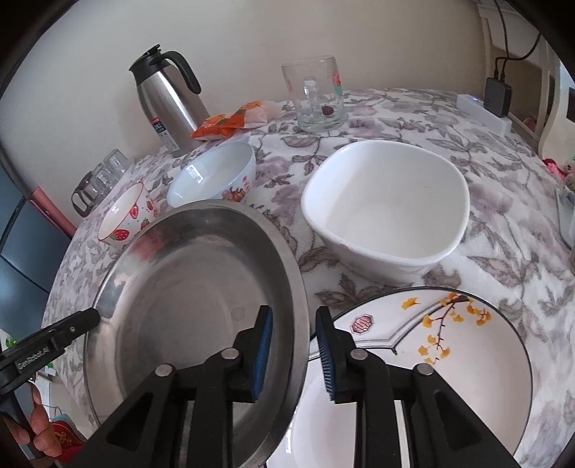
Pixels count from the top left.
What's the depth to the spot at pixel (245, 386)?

6.2 cm

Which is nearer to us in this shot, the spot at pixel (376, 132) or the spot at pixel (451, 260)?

the spot at pixel (451, 260)

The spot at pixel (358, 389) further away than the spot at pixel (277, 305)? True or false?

false

